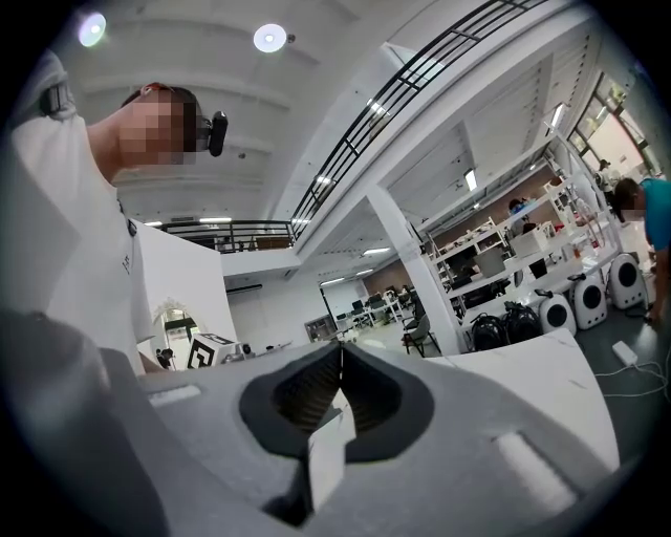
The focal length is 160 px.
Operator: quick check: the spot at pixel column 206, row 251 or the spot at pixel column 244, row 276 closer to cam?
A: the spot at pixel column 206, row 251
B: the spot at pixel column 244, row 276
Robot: A
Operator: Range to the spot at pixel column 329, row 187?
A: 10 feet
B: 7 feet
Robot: A
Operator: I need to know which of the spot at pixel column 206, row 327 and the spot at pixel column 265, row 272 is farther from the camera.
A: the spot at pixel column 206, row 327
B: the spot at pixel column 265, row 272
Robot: B
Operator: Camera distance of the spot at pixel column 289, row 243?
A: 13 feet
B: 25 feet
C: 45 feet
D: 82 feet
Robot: A
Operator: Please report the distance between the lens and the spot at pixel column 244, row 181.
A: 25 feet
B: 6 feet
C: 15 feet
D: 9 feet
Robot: C
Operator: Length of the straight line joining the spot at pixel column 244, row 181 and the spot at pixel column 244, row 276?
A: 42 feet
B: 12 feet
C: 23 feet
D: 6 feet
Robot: B
